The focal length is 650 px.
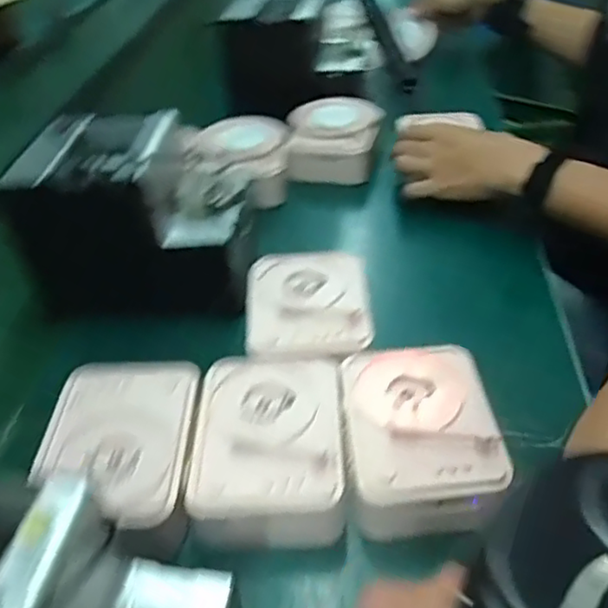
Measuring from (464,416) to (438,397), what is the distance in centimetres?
2.2

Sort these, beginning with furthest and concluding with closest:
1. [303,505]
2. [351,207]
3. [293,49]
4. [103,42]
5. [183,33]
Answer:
[103,42]
[183,33]
[293,49]
[351,207]
[303,505]

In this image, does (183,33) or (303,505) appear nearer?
(303,505)

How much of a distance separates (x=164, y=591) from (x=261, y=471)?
0.391 feet

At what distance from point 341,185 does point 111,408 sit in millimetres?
404

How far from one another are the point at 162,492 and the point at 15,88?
1.203 m

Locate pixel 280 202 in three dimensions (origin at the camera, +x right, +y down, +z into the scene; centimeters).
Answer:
(-2.7, -11.6, 73.2)

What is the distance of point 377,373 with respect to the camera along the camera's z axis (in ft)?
1.513

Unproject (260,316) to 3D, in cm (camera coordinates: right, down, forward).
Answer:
(-3.4, 1.0, 50.6)

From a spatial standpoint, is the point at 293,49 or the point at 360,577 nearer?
the point at 360,577

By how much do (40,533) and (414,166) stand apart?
528 mm

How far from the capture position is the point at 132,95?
1.272 meters

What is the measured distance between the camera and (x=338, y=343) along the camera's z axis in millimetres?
488

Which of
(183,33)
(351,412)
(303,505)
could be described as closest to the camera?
(303,505)

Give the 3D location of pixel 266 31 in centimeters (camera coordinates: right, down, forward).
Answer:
(-5.1, -37.1, 86.8)

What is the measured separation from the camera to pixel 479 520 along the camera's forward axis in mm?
403

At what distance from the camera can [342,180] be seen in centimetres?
74.6

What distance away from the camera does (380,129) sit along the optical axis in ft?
2.501

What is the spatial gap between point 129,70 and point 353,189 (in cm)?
70.2

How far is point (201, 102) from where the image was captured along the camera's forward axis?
50.48 inches

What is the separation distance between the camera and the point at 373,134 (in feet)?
2.471

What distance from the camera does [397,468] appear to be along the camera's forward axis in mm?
404

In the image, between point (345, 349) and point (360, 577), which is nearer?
point (360, 577)
